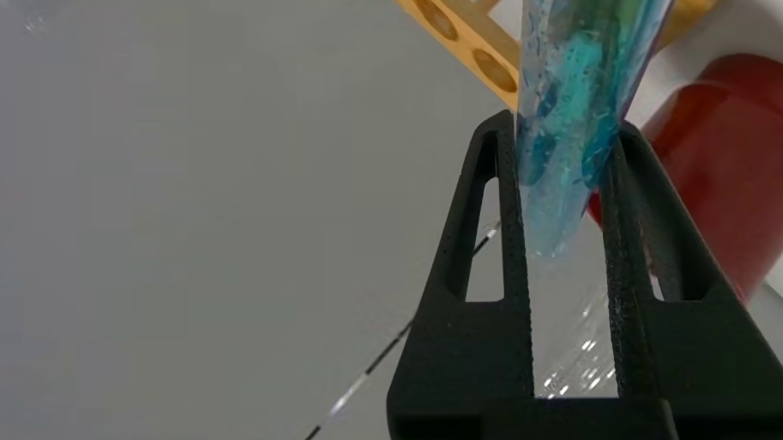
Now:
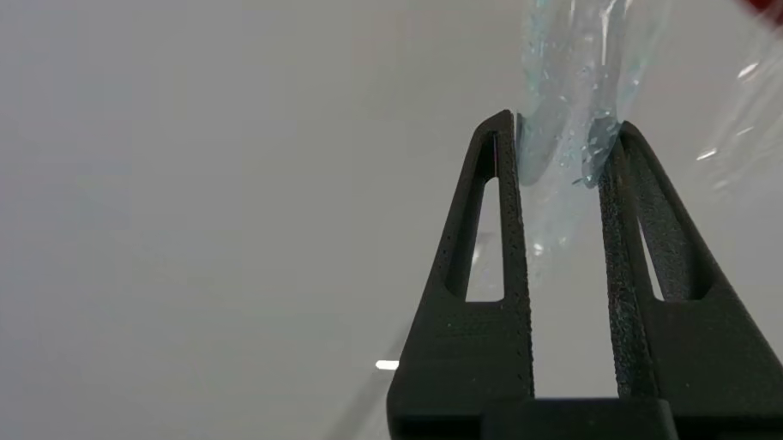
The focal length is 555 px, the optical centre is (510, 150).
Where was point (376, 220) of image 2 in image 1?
[223, 380]
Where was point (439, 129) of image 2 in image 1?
[311, 288]
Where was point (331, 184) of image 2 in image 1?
[180, 335]
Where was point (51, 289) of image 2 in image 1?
out of view
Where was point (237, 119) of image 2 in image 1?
[89, 252]
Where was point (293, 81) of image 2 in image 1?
[163, 218]
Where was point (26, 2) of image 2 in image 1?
out of view
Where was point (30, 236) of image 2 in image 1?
out of view
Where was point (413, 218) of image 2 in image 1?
[266, 381]
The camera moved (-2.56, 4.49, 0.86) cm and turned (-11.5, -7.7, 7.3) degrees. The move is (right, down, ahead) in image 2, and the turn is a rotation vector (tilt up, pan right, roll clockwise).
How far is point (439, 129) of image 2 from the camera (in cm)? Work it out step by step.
Match in image 1: (311, 288)
Lens distortion: small
Corrected for the turn = (311, 288) rotated by (11.5, 7.7, -7.3) degrees = (407, 189)
Parallax in y = 189 - 129 = 60 px
Pixels from centre = 189 - 150 = 39 px
Depth = (focal length * move down - pixels from centre * move ahead) / parallax = (555 * 4.49 - 39 * 0.86) / 60 = (2491.95 - 33.54) / 60 = 2458.41 / 60 = 41.0 cm
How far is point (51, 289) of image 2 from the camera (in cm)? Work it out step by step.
Match in image 1: out of view, so can't triangulate
Estimated depth ≈ 40.7 cm
